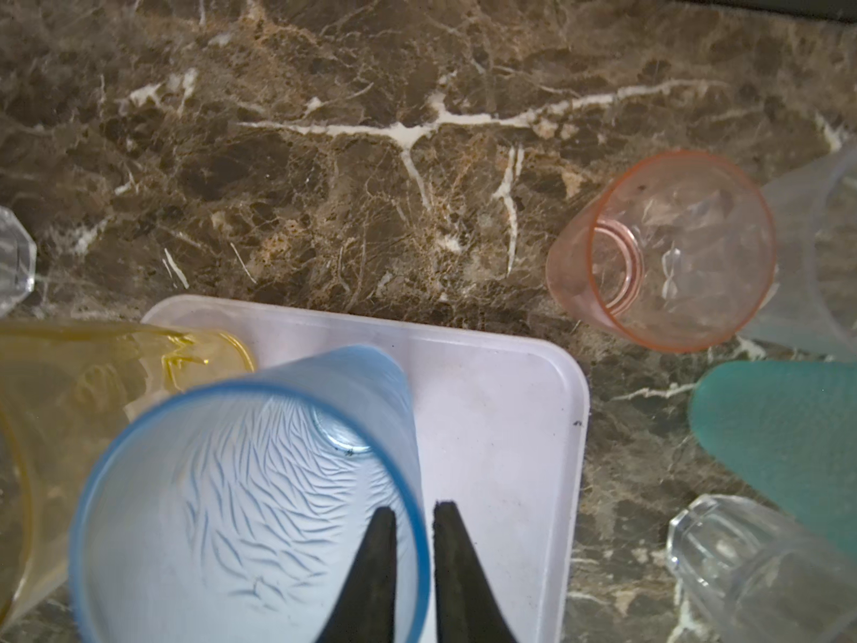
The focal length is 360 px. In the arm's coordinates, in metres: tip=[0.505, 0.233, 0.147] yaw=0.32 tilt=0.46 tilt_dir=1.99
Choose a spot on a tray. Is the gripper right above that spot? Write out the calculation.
Tray: pixel (500, 391)
Where the gripper would land: (411, 524)
Offset right in the picture ≈ 0.048 m
Offset up in the picture ≈ 0.007 m
Picture right, in the arm's axes = (cos(yaw), sin(yaw)) = (cos(0.32), sin(0.32)) = (0.949, 0.315)
Picture up, in the arm's axes = (-sin(yaw), cos(yaw)) = (-0.315, 0.949)
Move = offset right * picture right + offset up * picture up = 0.048 * (0.949, 0.315) + 0.007 * (-0.315, 0.949) = (0.043, 0.022) m
Goal = tip + move = (0.505, 0.233) + (0.043, 0.022) = (0.548, 0.255) m
Distance to move = sqrt(0.043^2 + 0.022^2) = 0.048 m
Lined up (within 0.02 m)? 0.048 >= 0.02, so no
